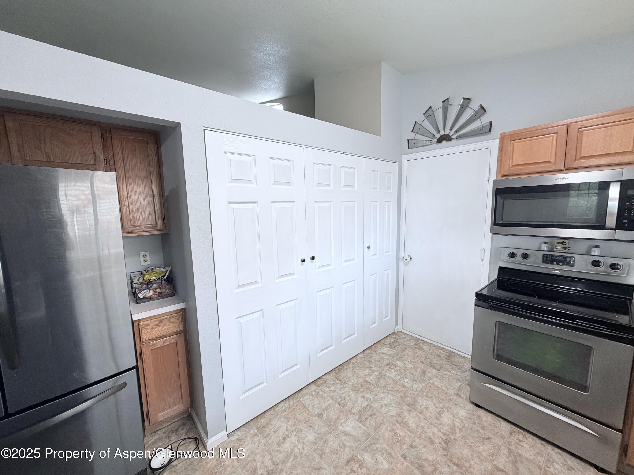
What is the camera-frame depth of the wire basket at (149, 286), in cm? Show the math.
Edge pixels: (131, 287), (174, 287)
True span across the line of sight ≈ 33.7 cm
Span in the image = 174 - 131 = 43 px
Focal length ≈ 260 px
Distance = focal length × true span / span in the image = 260 × 33.7 / 43 = 203.8 cm
